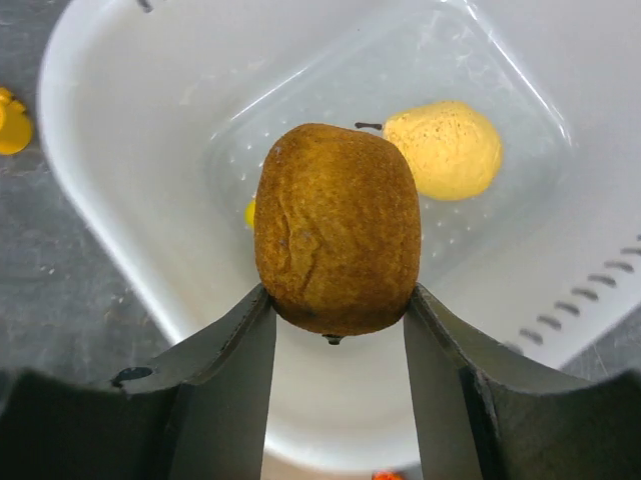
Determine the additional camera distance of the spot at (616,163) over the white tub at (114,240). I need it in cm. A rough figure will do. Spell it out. eight centimetres
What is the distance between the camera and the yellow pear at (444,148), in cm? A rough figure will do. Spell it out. twenty-nine centimetres
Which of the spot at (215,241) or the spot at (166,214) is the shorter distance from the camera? the spot at (166,214)
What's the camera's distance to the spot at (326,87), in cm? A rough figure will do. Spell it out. thirty-six centimetres
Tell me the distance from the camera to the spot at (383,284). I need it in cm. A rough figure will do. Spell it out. twelve centimetres
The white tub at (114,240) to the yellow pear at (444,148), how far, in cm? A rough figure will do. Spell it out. twenty-one centimetres
